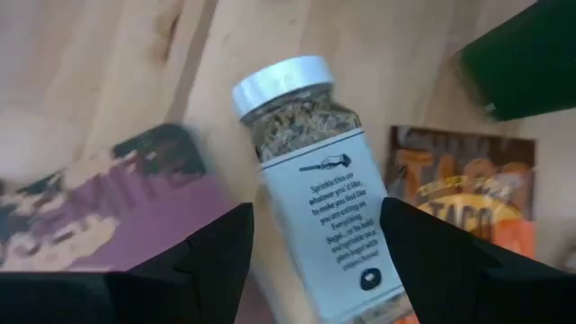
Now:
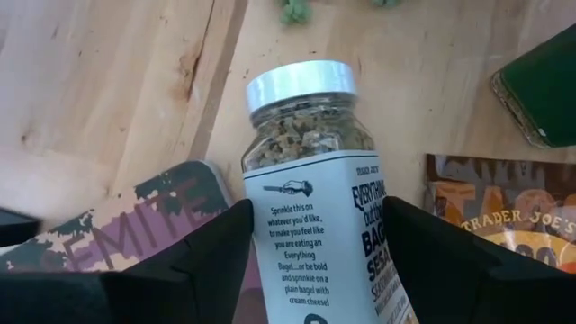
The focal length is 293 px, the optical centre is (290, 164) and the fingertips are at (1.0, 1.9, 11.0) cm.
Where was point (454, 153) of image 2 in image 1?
[418, 123]
